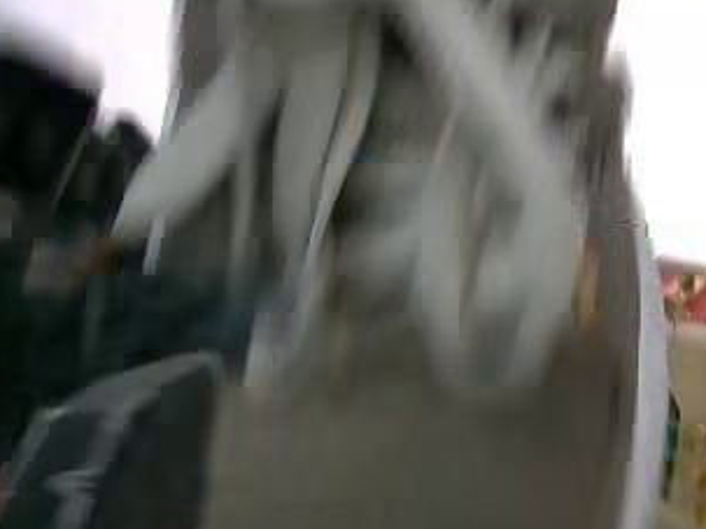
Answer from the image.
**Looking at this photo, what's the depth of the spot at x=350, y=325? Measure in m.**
Approximately 0.149 m.

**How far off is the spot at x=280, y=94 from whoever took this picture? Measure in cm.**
Approximately 15.9 cm.

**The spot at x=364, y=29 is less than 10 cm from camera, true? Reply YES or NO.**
NO.

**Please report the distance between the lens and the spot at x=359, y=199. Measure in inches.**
Approximately 5.8 in.

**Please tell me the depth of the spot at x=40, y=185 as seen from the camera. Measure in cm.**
Approximately 25.2 cm.

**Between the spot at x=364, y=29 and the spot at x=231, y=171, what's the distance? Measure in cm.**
Approximately 4.3 cm.

